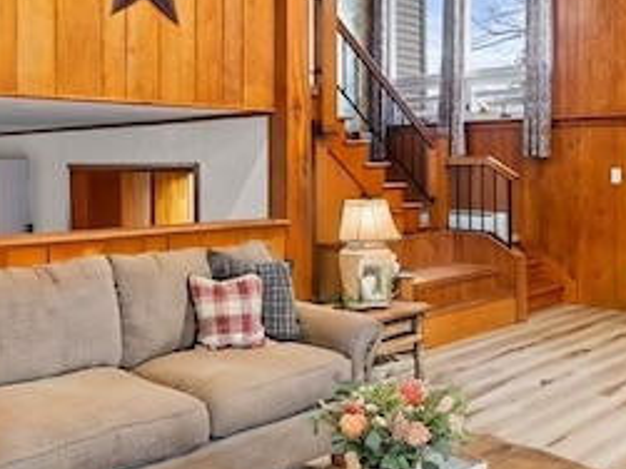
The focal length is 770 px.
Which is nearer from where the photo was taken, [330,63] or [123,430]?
[123,430]

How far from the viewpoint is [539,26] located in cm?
696

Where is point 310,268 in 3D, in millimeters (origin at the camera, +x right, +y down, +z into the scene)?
(-1, 200, 4890)

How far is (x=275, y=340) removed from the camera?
3698 mm

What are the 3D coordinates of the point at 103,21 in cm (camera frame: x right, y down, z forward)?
(-103, -107, 382)

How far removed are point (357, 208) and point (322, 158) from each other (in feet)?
3.56

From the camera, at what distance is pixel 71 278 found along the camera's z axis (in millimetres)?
3365

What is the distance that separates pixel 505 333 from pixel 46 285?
12.5 ft

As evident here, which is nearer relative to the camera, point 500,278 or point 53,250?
point 53,250

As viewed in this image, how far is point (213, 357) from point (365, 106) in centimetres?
509

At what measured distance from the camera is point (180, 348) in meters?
3.63

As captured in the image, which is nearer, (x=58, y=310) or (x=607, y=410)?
(x=58, y=310)

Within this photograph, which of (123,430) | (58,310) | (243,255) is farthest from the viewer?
(243,255)

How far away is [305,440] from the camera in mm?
3329

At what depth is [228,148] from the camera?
4.94 m

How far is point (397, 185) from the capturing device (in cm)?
670

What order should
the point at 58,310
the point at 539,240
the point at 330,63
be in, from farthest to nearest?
the point at 539,240, the point at 330,63, the point at 58,310

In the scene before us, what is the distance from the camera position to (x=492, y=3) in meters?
7.63

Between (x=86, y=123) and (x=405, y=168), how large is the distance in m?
3.46

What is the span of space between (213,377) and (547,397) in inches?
87.2

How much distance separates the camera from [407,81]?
836cm

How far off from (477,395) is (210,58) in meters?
2.47

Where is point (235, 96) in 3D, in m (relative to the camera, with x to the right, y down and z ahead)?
(-0.44, -0.81, 4.46)
